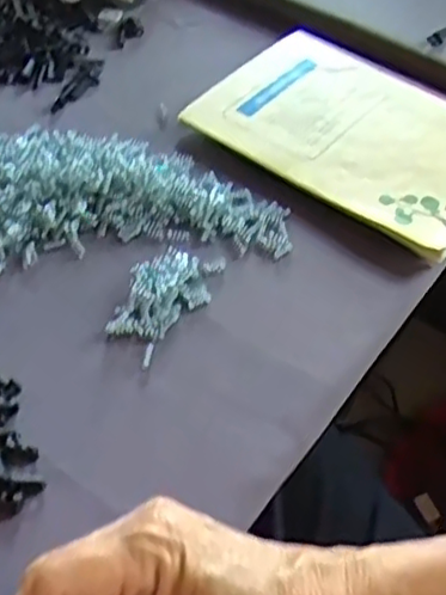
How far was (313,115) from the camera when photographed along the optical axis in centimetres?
51.3

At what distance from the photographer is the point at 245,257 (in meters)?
0.445

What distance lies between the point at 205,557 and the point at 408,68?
0.413 m

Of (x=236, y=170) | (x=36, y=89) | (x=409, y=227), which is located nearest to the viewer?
(x=409, y=227)

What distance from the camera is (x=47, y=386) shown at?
0.390 m

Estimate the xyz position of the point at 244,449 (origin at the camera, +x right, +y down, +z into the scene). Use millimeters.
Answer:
(11, 73, 365)

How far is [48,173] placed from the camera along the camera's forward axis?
468mm

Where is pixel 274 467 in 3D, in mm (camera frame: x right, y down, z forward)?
(25, 81, 358)

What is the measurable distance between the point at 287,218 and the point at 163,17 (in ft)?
0.859

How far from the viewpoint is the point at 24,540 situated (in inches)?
13.49

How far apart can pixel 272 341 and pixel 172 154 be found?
16.7 cm

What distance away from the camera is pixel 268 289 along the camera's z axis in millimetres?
428

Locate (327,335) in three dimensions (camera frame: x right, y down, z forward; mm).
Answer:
(56, 20, 404)

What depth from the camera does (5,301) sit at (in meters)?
0.428

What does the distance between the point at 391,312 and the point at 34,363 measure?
19.3cm

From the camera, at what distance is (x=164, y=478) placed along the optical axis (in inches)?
14.28

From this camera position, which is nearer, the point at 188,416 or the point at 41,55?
the point at 188,416

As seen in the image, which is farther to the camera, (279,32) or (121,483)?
(279,32)

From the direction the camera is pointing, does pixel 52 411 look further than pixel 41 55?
No

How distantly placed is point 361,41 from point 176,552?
43.1cm

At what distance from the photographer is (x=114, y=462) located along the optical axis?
0.367 m

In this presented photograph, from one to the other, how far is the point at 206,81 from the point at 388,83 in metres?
0.135

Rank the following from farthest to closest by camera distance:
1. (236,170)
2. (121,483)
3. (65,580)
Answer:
1. (236,170)
2. (121,483)
3. (65,580)
